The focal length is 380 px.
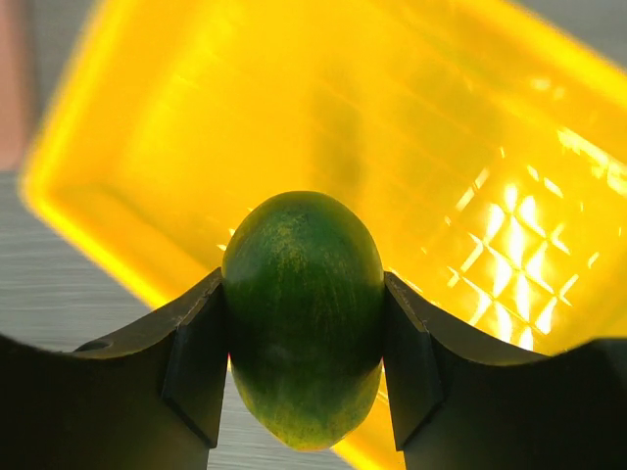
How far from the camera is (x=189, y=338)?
9.2 cm

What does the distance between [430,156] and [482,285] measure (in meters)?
0.10

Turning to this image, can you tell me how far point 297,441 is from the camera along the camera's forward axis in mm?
118

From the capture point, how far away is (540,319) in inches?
10.03

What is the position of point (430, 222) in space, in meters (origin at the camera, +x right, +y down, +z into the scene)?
(0.080, -0.008, 0.264)

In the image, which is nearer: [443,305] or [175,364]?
[175,364]

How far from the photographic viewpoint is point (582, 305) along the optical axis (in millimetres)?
248

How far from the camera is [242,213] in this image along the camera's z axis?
0.30 metres

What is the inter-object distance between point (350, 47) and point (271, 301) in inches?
8.48

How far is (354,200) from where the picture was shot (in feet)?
0.90

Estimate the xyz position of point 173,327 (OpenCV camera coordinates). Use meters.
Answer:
(-0.032, 0.021, 0.088)

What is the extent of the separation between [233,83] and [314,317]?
0.758 ft

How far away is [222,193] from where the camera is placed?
0.30 metres

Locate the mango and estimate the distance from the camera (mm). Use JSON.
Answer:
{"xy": [304, 304], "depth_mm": 107}

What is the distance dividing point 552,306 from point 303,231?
0.22 metres

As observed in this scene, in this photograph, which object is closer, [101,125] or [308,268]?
[308,268]

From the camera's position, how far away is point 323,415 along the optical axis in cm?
11.3

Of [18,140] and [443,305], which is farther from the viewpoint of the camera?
[18,140]
